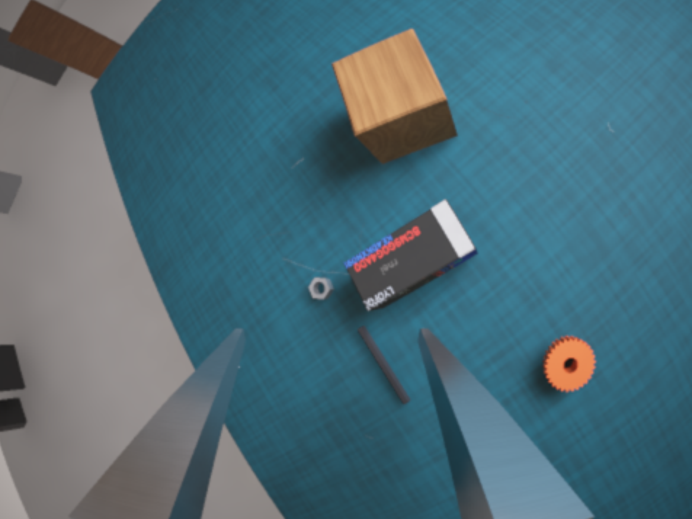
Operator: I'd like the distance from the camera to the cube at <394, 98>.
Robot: 0.18 m
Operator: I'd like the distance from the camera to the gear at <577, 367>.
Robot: 0.17 m
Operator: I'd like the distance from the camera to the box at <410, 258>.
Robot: 0.19 m
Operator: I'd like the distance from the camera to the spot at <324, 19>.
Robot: 0.26 m
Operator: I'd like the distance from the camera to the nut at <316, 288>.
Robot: 0.24 m
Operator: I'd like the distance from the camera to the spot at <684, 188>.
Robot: 0.16 m
